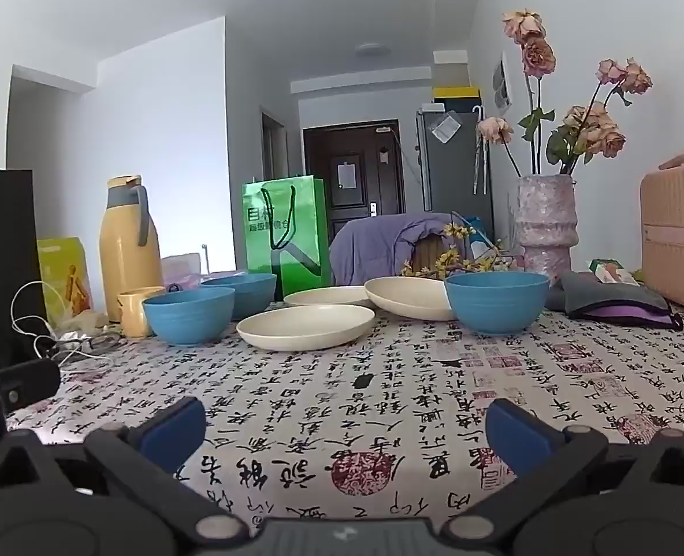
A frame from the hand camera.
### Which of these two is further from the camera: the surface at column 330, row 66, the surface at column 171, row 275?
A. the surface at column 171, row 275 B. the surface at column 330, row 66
B. the surface at column 330, row 66

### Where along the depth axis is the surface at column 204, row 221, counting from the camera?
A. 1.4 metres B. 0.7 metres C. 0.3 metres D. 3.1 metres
D. 3.1 metres

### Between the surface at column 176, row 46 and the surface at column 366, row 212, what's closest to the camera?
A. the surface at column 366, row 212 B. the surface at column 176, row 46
B. the surface at column 176, row 46

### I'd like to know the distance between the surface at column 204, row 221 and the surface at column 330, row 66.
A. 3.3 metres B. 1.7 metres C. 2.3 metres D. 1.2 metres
C. 2.3 metres

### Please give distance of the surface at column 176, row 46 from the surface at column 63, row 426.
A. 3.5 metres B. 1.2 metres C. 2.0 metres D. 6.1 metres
A. 3.5 metres

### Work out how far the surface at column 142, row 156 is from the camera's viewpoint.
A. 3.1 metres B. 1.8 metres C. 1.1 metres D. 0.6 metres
A. 3.1 metres

